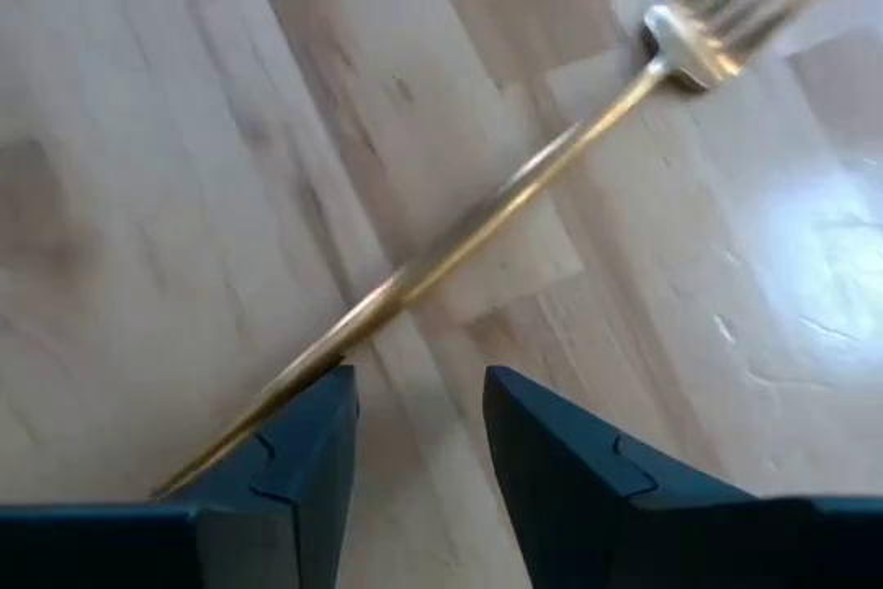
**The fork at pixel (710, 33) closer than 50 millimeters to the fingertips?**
no

